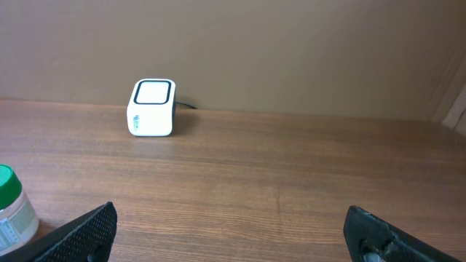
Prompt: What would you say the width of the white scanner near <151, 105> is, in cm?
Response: 9.4

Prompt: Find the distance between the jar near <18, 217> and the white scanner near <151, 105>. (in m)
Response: 0.284

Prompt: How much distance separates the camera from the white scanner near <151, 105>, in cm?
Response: 47.9

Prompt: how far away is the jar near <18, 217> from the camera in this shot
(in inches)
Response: 9.3

